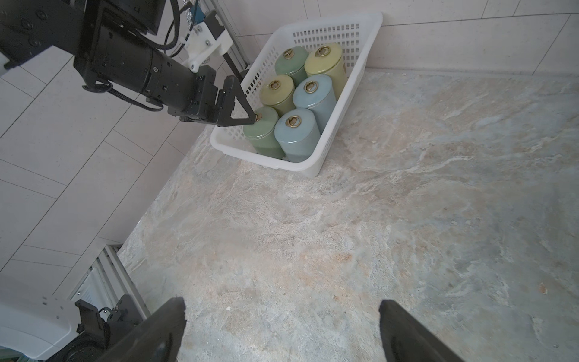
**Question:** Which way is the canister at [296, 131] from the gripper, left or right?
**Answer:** right

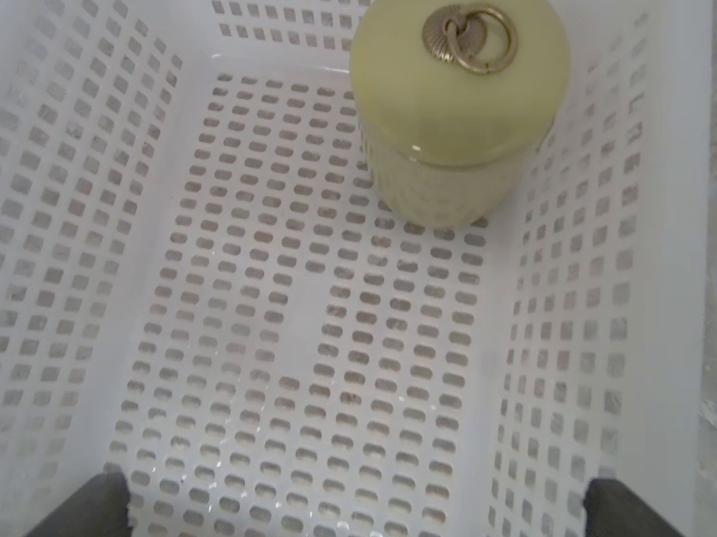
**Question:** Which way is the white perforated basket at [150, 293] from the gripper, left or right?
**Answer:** left

